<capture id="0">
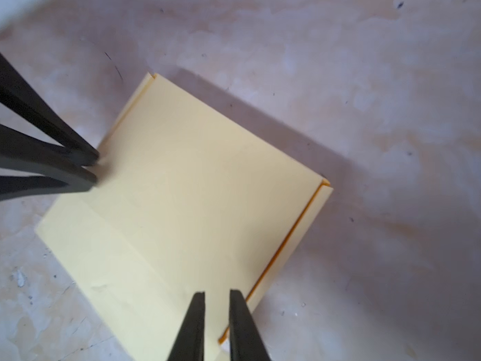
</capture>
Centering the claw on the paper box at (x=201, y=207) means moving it 0.006m to the left and 0.008m up.
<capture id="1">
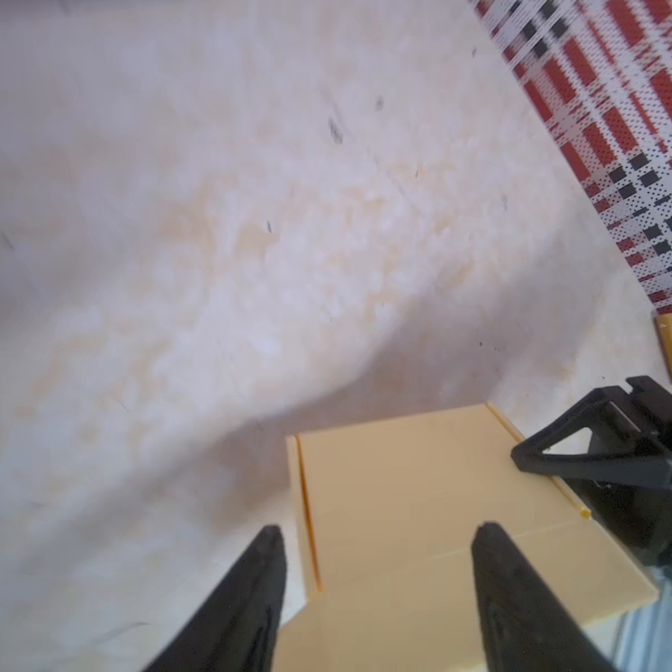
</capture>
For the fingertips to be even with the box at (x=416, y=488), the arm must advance 0.095m.
